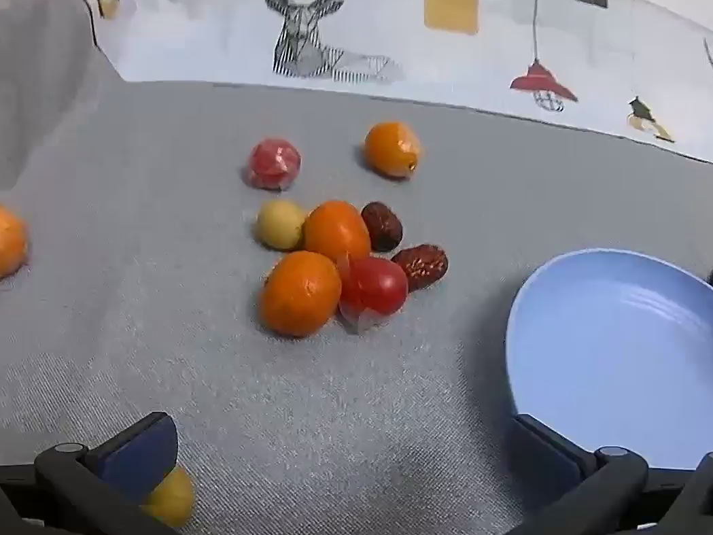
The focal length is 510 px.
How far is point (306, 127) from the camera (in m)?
0.37
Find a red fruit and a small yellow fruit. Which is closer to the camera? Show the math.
Red fruit: at (274, 165), depth: about 29.2 cm
Small yellow fruit: at (281, 220), depth: about 25.7 cm
Depths: 25.7 < 29.2
Closer: small yellow fruit
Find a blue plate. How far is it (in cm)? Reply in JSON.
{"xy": [629, 352], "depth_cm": 24.1}
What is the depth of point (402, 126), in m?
0.33
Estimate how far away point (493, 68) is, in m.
0.47
